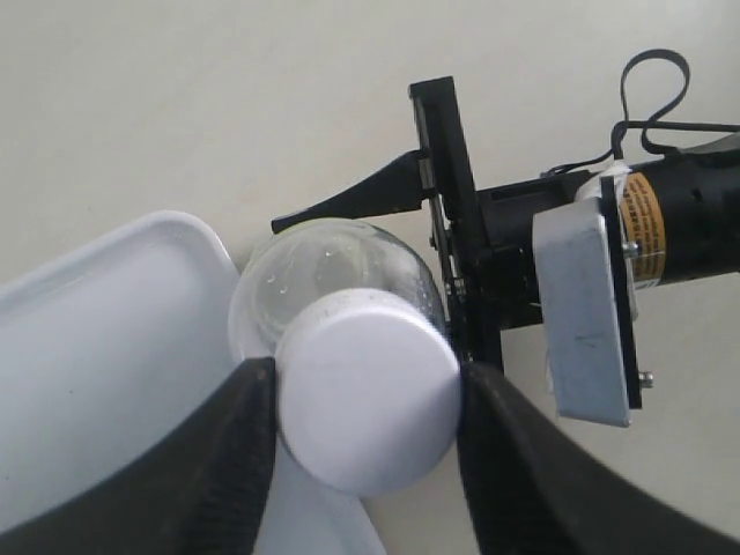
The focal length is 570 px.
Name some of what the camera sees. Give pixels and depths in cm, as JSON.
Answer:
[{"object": "bottle cap", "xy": [368, 392], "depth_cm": 10.0}]

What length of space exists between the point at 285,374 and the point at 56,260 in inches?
10.24

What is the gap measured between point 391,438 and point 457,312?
0.551 feet

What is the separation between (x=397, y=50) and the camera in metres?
0.354

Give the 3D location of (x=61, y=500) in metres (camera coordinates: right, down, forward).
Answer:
(-0.167, 0.135, 0.313)

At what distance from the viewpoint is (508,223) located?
9.01 inches

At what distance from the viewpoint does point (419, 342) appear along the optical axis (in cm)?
11.0

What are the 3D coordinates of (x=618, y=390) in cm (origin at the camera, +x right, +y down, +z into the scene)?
(7.7, 4.3, 17.7)

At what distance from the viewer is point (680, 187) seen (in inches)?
9.27

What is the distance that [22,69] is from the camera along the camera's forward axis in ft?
1.076

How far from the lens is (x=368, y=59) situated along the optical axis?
0.351 m

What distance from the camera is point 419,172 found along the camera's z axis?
24.3 cm

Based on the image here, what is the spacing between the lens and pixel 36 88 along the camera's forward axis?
0.328 meters

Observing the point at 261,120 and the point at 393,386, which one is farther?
the point at 261,120

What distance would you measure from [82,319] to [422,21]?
0.268m

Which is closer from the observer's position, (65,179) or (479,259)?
(479,259)

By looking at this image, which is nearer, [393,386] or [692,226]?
[393,386]

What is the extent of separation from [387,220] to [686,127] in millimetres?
202
